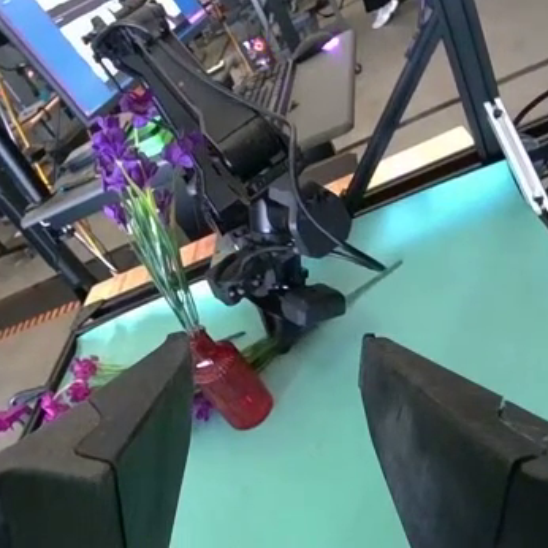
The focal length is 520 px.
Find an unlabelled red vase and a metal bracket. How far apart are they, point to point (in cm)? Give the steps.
Unlabelled red vase: at (233, 387), depth ≈ 53.5 cm
Metal bracket: at (525, 175), depth ≈ 60.3 cm
Gap across the image ≈ 41.7 cm
Depth gap = 60.3 - 53.5 = 6.8 cm
Straight-line distance = √(gap across the image² + depth gap²) = √(41.7² + 6.8²) = 42.3 cm
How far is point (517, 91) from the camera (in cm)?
243.1
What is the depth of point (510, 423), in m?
0.07
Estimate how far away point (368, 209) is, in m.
0.73
